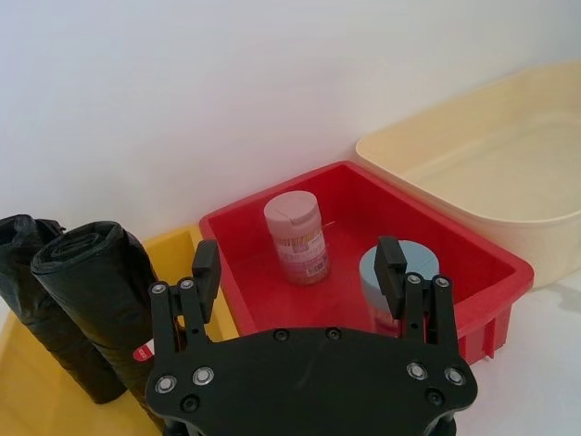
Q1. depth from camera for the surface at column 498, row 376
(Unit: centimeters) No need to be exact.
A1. Close to 26 centimeters.

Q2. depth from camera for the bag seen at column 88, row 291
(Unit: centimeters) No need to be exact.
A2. Close to 19 centimeters.

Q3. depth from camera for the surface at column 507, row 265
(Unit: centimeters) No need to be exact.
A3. Close to 25 centimeters.

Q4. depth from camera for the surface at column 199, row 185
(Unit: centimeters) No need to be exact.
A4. Close to 39 centimeters.

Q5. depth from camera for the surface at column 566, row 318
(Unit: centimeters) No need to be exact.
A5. Close to 29 centimeters.

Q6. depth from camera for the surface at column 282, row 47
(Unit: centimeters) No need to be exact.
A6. Close to 37 centimeters.

